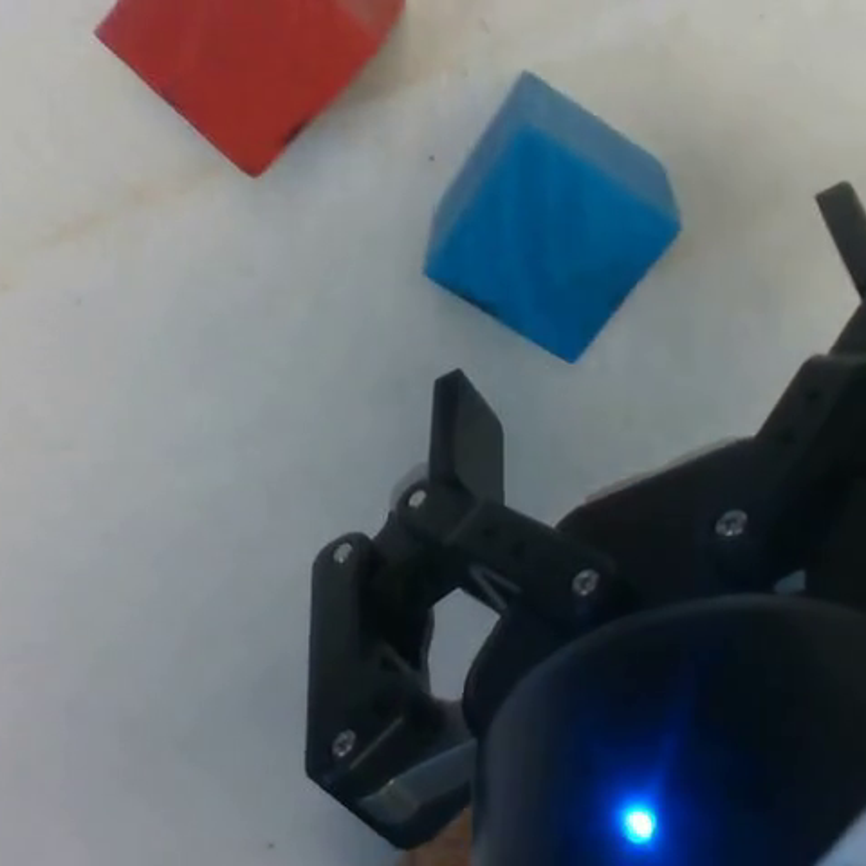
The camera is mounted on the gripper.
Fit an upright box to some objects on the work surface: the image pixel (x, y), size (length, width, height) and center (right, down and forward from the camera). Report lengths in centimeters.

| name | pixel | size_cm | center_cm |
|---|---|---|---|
| blue cube | [554, 215] | [5.1, 5.0, 5.4] | [3.2, -6.3, 30.2] |

